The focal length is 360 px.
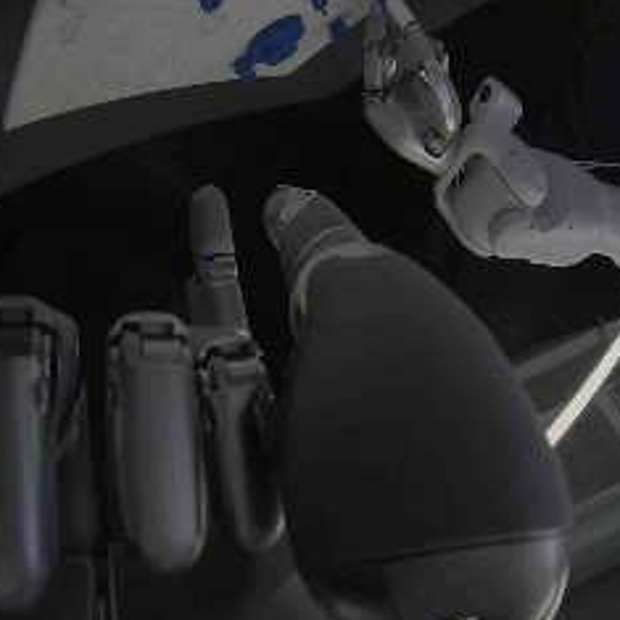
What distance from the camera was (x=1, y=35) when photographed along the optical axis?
0.115 m

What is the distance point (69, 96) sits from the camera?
0.196 meters

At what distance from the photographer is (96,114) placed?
0.856ft

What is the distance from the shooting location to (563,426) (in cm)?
140.5

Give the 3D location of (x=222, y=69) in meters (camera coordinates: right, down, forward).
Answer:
(-0.088, -0.199, 0.326)

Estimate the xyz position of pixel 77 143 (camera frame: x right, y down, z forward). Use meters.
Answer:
(-0.225, -0.129, 0.284)

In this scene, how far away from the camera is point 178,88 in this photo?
313 millimetres

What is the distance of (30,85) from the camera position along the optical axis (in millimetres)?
157

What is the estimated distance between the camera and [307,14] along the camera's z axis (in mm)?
307

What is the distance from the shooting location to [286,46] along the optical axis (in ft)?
1.017

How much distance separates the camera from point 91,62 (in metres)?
0.180

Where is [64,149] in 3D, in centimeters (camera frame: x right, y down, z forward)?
(-23.3, -12.2, 27.3)
